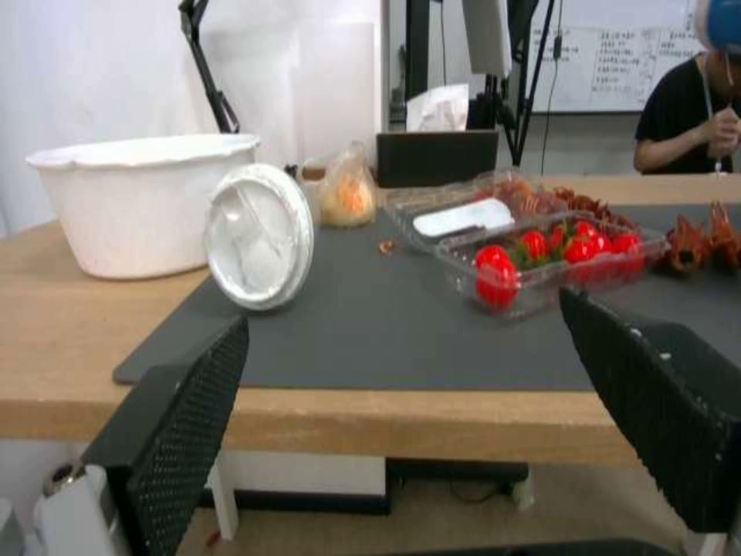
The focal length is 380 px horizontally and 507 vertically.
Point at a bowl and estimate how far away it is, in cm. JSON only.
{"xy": [130, 199], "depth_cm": 35.0}
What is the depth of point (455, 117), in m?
0.74
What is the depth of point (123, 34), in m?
0.81
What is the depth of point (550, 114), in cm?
248.1
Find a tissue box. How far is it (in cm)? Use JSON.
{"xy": [425, 159], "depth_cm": 71.9}
